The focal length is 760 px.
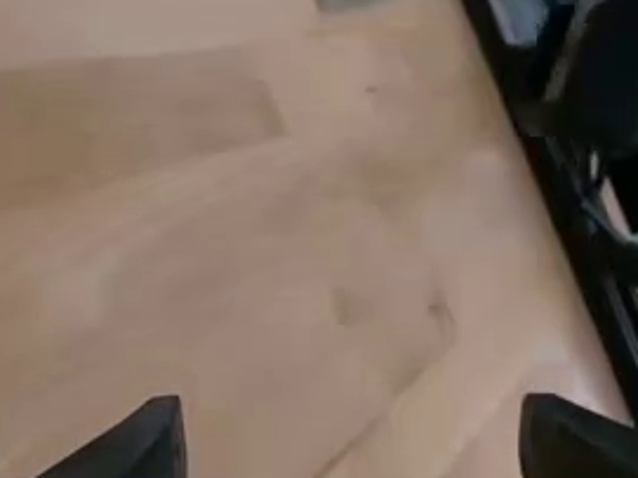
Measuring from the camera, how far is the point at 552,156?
0.604 m

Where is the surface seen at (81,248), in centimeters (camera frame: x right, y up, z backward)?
(-8.3, -0.3, -26.3)

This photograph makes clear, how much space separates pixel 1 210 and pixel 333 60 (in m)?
0.235

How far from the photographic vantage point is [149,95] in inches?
12.34

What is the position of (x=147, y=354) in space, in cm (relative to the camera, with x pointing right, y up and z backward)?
(-6.2, -4.2, -27.1)

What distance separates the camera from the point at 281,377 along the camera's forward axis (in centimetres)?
32.0

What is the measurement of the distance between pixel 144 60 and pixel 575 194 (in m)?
0.397

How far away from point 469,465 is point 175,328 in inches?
8.23

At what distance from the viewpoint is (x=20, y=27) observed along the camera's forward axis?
0.274 meters

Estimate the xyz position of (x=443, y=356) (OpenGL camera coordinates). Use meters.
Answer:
(0.069, -0.066, -0.426)

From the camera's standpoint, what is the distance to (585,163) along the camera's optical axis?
2.056ft

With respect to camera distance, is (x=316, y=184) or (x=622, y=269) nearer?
(x=316, y=184)

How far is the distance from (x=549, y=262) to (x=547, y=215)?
0.140 feet

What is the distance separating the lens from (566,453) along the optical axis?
9.1 cm

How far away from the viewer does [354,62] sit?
449 mm

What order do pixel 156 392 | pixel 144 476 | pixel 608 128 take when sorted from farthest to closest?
pixel 156 392 > pixel 608 128 > pixel 144 476

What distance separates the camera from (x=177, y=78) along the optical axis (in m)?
0.329

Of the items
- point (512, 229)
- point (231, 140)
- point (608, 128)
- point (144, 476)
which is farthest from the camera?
point (512, 229)

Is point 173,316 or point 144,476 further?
point 173,316

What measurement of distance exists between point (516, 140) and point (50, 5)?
1.327 feet

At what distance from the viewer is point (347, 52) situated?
446mm

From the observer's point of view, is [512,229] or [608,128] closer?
[608,128]
